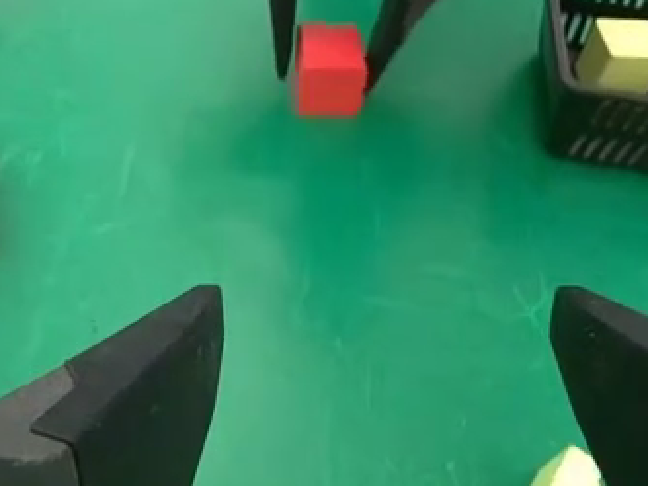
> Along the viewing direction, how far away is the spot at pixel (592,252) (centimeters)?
26.9 centimeters
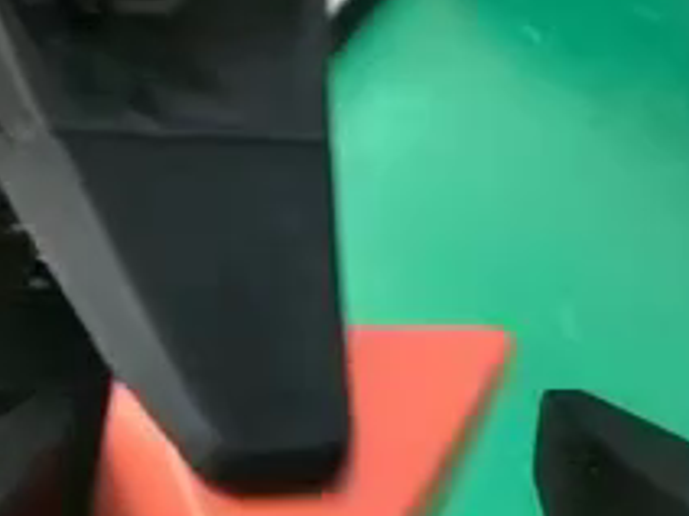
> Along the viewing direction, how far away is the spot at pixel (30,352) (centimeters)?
14.4 centimeters
